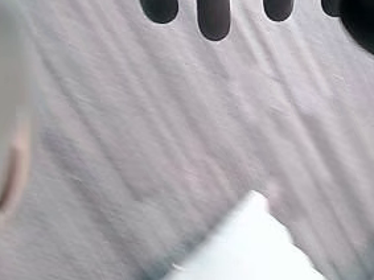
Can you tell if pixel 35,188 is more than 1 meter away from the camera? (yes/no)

No.

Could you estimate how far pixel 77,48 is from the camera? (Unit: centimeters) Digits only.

61

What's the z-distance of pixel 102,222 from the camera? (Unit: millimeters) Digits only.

609

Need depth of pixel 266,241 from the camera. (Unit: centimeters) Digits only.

61

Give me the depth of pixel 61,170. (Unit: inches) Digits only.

23

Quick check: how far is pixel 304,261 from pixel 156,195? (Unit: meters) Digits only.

0.24

